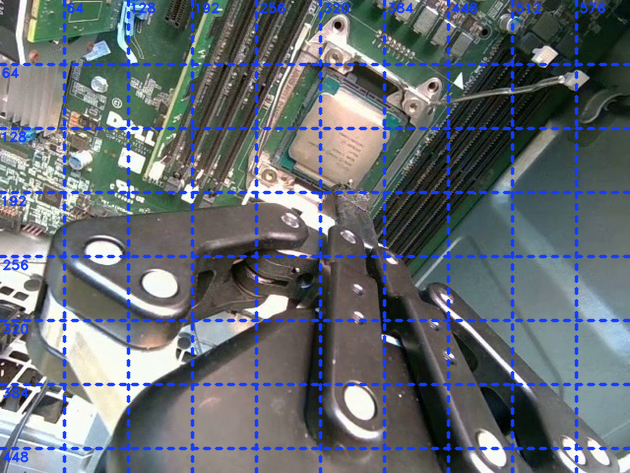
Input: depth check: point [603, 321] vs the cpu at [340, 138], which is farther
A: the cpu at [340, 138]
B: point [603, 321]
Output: A
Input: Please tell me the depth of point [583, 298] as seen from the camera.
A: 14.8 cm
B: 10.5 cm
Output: A
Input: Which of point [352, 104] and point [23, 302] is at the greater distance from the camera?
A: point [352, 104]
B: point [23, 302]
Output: B
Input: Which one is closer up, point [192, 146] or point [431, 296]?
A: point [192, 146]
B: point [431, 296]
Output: B
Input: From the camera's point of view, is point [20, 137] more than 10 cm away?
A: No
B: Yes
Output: B
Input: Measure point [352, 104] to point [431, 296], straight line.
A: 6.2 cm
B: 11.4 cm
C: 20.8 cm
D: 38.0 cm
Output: B
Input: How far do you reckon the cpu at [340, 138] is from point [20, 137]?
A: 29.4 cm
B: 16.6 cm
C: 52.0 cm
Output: B
